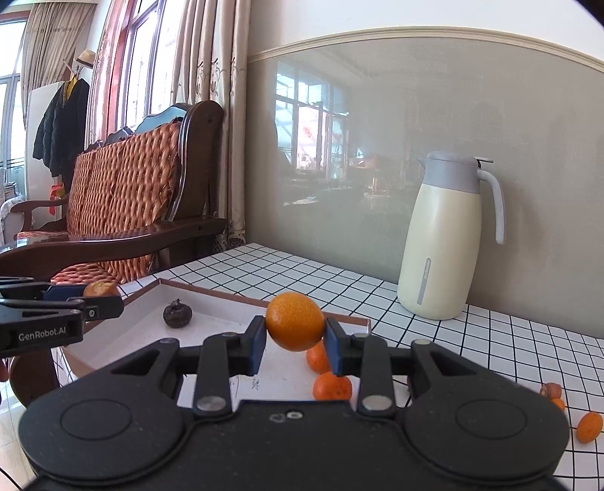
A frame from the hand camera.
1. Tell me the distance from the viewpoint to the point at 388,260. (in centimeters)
60.7 centimeters or so.
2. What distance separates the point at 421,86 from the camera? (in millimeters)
The depth is 465 millimeters.
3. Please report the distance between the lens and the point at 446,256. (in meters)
Maybe 0.397 meters.
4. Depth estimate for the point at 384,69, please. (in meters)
Somewhere near 0.500 meters.
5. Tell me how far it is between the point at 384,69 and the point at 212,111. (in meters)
About 0.470 meters, straight-line.
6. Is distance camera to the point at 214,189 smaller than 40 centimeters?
no
